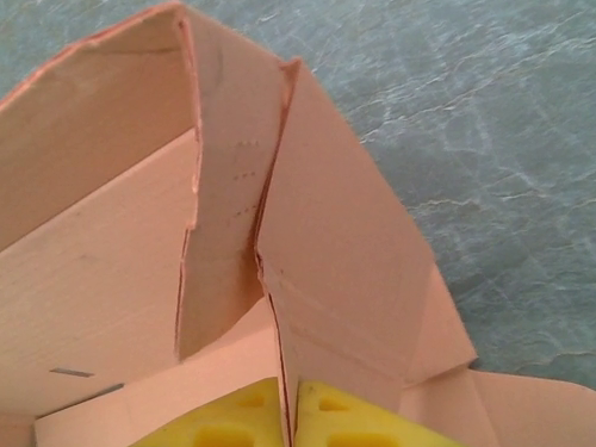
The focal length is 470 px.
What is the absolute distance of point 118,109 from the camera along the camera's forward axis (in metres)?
0.08

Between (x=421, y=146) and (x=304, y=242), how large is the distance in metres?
0.14

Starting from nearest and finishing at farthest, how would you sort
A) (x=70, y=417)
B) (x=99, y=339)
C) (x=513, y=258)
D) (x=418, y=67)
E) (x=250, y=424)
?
(x=250, y=424) → (x=99, y=339) → (x=513, y=258) → (x=70, y=417) → (x=418, y=67)

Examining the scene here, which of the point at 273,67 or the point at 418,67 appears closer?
the point at 273,67

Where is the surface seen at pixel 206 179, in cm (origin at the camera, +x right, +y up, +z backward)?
(-1.4, 0.7, -7.1)

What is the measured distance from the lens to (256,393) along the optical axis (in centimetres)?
8.2

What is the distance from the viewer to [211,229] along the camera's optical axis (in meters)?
0.08

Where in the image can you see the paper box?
(328,244)

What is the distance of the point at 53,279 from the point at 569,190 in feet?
0.58

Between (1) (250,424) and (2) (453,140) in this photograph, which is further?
(2) (453,140)

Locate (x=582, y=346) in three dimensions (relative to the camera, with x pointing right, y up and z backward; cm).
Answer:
(9.4, -4.1, -15.2)

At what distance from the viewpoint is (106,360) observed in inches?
6.64

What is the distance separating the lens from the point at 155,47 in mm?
67

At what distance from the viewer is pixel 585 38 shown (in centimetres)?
20.3

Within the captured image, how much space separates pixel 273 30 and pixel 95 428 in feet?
0.80

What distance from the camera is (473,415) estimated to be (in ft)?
0.51

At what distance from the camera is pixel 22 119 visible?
0.243 feet

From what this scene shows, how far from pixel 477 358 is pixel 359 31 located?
18.7 cm
